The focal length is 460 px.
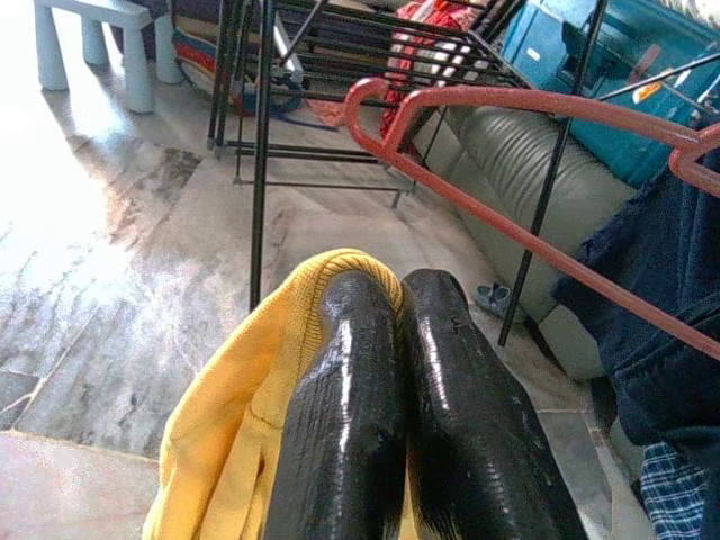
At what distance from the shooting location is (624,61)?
2.841 feet

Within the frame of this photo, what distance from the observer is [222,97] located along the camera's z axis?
108.3 centimetres

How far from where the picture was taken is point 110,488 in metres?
0.674

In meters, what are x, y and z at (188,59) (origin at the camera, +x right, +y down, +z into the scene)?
(-0.490, -0.594, 1.277)

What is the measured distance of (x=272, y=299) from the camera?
0.357 ft

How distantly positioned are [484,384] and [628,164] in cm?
96.2

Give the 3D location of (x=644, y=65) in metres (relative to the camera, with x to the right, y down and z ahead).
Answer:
(0.520, -0.380, 0.841)

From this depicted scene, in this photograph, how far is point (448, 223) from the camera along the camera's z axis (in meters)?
1.363

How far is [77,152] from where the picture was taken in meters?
1.140

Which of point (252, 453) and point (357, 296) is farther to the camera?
point (252, 453)

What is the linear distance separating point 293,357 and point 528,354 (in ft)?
3.511

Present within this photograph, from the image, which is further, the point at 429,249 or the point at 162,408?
the point at 429,249

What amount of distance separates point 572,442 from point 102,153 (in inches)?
51.14

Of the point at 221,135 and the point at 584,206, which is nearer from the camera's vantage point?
the point at 584,206

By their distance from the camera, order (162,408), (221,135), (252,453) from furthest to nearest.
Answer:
(221,135) > (162,408) > (252,453)

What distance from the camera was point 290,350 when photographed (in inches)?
4.30

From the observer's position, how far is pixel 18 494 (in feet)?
2.105

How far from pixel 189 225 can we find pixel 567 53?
91.7cm

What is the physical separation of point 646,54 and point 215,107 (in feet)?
3.034

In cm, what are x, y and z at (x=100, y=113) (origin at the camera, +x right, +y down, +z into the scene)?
(-73.4, -44.1, 127.2)

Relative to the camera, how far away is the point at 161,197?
111.0cm

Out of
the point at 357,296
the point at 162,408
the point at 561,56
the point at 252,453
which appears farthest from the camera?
the point at 561,56

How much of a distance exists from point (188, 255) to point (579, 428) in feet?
3.047
